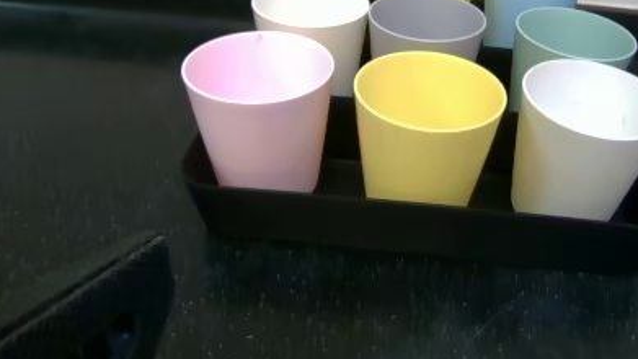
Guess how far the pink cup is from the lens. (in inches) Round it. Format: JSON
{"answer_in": 9}
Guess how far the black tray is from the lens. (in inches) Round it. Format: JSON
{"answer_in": 11}
